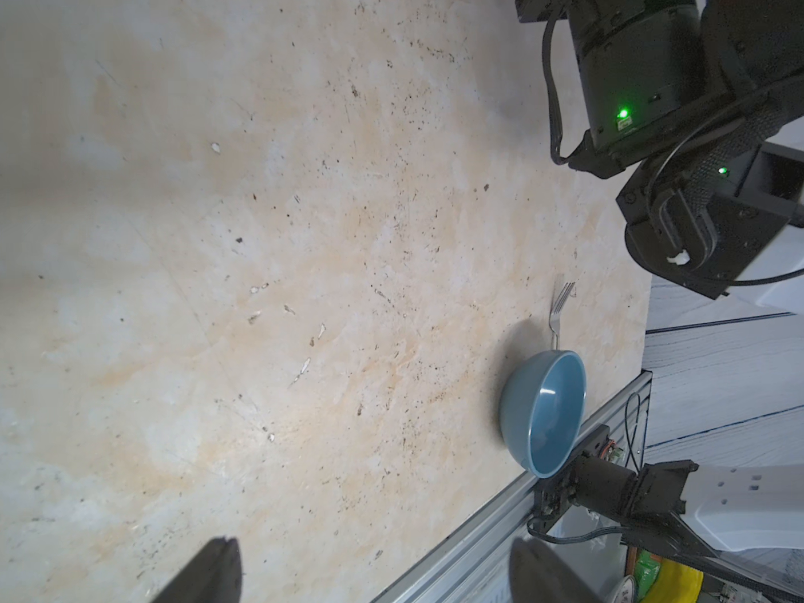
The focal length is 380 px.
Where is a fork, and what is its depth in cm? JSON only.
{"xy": [566, 290], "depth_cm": 42.1}
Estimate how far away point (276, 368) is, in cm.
21.5
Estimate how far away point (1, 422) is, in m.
0.14
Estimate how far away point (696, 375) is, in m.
0.64
